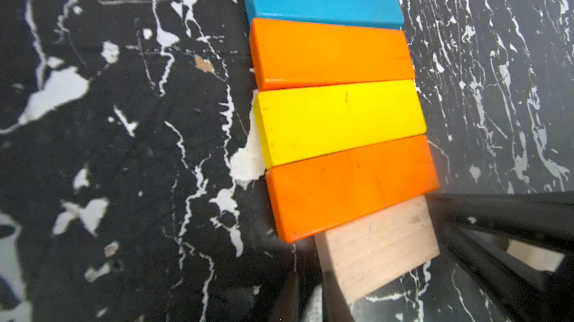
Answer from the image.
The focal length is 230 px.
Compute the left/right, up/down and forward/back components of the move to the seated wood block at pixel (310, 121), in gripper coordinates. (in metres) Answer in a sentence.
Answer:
The fingertips will meet the seated wood block at pixel (310, 121) after a gripper-frame move of 0.001 metres left, 0.058 metres up and 0.030 metres forward.
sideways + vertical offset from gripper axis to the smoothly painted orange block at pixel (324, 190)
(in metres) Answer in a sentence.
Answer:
In the gripper frame, pointing the fingers straight at the smoothly painted orange block at pixel (324, 190) calls for a shift of 0.005 metres right and 0.035 metres up.
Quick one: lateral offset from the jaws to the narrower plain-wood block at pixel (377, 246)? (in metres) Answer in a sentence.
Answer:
Centering the tool tip on the narrower plain-wood block at pixel (377, 246) calls for a sideways translation of 0.029 metres right.
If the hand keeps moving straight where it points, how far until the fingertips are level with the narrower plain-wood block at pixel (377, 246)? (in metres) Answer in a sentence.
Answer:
Counting only the direction the gripper points, the narrower plain-wood block at pixel (377, 246) is ahead of the jaw tips by 0.009 metres.
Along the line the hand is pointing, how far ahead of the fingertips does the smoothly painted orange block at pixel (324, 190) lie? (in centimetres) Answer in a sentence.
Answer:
Projected onto the approach axis, the distance from the fingertips to the smoothly painted orange block at pixel (324, 190) comes to 1.5 centimetres.
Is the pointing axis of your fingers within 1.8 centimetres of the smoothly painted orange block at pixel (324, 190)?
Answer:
No.
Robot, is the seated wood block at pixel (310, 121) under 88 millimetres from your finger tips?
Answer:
Yes.
